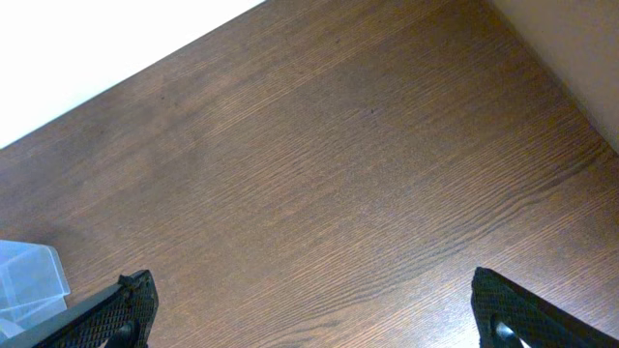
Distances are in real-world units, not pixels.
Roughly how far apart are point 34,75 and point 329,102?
360mm

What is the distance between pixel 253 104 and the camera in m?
0.419

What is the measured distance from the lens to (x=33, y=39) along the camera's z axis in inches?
13.24

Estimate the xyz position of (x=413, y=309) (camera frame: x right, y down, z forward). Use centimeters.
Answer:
(11.7, 15.1, 34.3)

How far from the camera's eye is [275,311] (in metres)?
0.358

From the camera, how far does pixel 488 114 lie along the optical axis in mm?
383

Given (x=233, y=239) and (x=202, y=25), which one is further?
(x=202, y=25)

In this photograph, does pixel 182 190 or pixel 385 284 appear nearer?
pixel 385 284

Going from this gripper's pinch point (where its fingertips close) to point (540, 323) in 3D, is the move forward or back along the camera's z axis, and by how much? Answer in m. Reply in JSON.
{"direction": "back", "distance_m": 0.030}

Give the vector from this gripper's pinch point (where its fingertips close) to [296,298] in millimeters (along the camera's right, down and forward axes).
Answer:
(-12, 109, 264)

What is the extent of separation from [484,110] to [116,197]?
48.3 cm

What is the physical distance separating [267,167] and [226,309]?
175mm

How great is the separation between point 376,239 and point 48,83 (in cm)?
45.0

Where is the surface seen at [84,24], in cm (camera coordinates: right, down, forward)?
(-25.0, -16.7, 35.0)

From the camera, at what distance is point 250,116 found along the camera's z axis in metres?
0.416

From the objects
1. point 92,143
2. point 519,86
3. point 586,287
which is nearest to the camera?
point 586,287

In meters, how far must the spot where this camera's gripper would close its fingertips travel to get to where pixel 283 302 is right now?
0.289

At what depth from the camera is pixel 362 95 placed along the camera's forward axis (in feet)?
1.333

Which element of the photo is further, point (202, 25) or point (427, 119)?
point (202, 25)

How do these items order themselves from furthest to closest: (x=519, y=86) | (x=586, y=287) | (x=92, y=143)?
(x=92, y=143), (x=519, y=86), (x=586, y=287)

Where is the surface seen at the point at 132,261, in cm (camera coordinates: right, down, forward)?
(-21.7, 11.1, 38.9)

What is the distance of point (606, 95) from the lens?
34.4cm

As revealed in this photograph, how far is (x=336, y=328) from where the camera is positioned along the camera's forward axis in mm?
347

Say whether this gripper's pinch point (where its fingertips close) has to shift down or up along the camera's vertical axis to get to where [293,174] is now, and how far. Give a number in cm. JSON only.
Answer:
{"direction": "up", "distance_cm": 3.3}

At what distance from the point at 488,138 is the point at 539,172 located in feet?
0.218

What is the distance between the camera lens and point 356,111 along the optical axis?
0.402m

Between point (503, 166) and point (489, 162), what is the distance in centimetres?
1.6
